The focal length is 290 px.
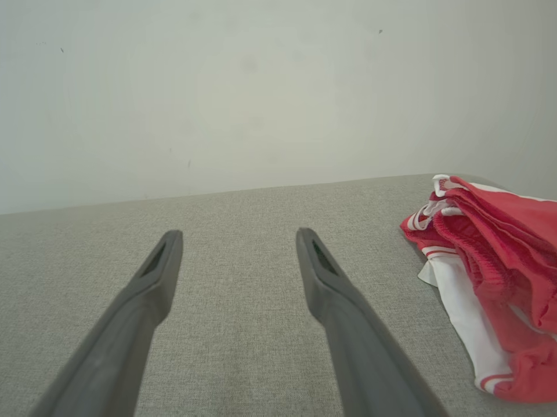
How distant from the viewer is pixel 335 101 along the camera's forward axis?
573mm

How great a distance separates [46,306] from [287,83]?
1.684 ft

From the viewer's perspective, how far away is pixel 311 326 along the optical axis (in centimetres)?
21.5

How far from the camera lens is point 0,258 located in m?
0.306

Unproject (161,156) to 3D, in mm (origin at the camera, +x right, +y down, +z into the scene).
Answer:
(-254, -115, 595)

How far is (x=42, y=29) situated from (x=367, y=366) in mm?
709

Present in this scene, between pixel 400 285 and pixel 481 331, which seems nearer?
pixel 481 331

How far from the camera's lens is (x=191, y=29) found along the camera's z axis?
0.499 meters

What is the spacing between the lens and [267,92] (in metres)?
0.556

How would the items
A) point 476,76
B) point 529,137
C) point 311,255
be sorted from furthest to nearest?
point 529,137 > point 476,76 > point 311,255

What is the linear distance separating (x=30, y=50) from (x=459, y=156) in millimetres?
880

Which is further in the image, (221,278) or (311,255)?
(221,278)

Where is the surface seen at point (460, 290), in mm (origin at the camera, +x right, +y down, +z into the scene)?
(142, 64, 227)

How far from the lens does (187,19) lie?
49.2 cm

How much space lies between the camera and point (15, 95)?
51.6 cm

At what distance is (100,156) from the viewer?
1.918ft

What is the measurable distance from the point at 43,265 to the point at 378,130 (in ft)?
1.995
